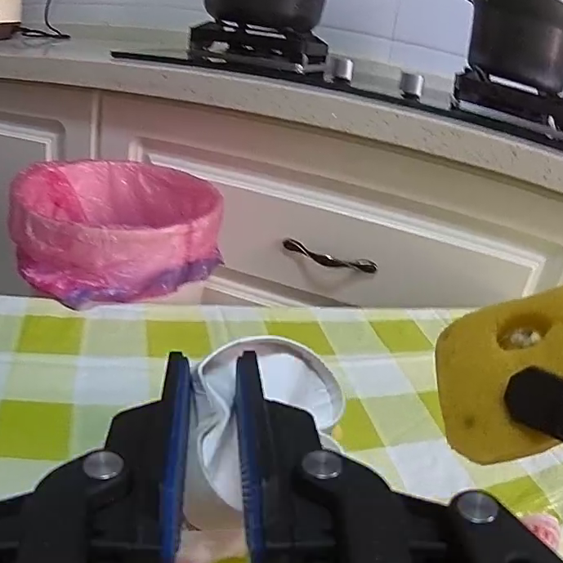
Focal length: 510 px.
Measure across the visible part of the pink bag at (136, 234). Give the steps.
Real size: about 22.3 cm
Edge pixels: (10, 234), (218, 234)
Size in pixels = 218 - 10 = 208 px
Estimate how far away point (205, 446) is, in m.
0.119
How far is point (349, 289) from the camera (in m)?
0.666
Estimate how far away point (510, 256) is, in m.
0.560
